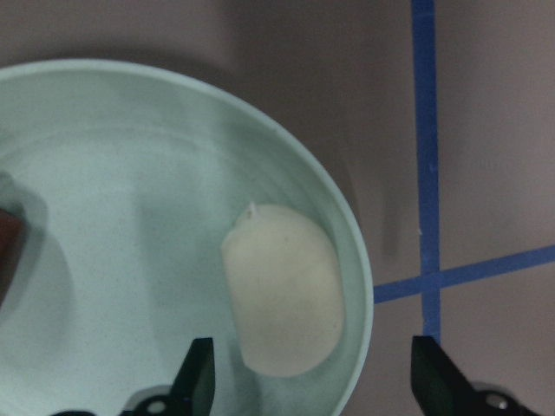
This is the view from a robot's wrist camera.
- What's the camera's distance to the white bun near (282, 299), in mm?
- Close to 146mm.
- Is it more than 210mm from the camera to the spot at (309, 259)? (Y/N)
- N
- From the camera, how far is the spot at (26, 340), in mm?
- 167mm, roughly.
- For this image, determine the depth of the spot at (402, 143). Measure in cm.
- It's about 17.4cm away.
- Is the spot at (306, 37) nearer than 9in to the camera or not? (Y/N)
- Y
